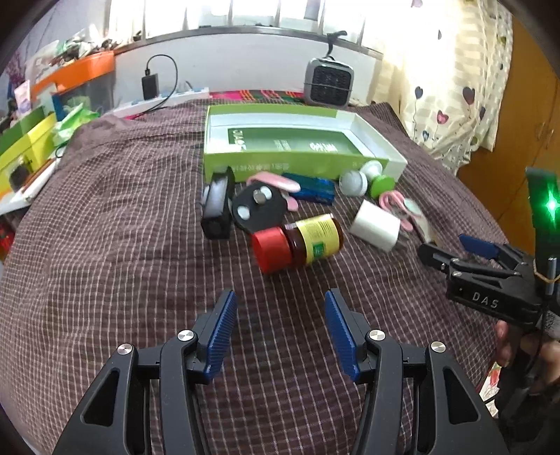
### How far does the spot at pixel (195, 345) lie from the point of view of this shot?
roughly 2.8 inches

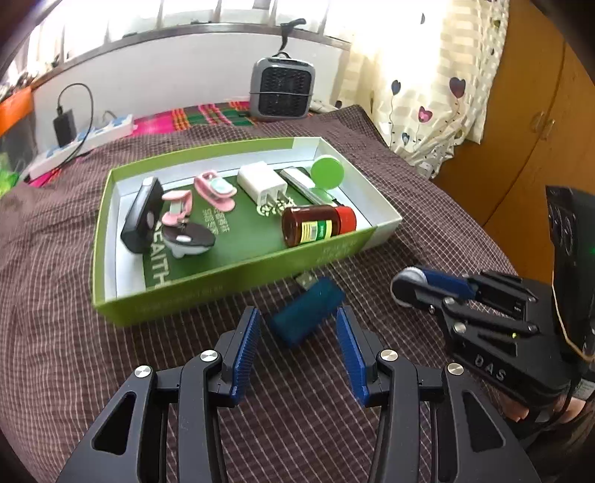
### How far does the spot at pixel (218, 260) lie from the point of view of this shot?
roughly 6.3 inches

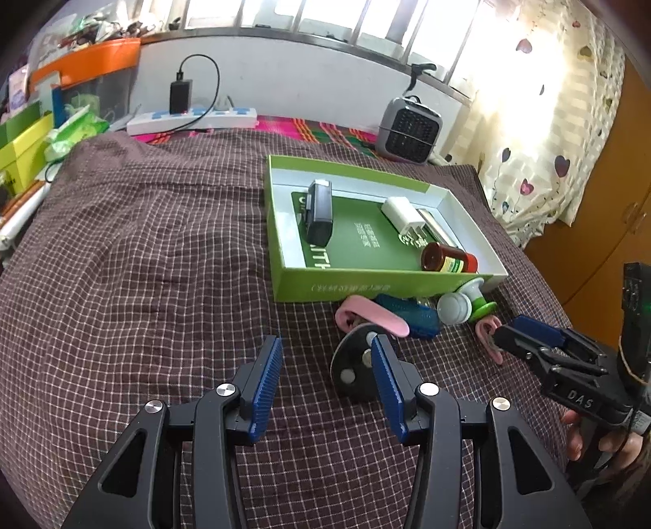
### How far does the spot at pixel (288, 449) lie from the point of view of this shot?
roughly 4.2 inches

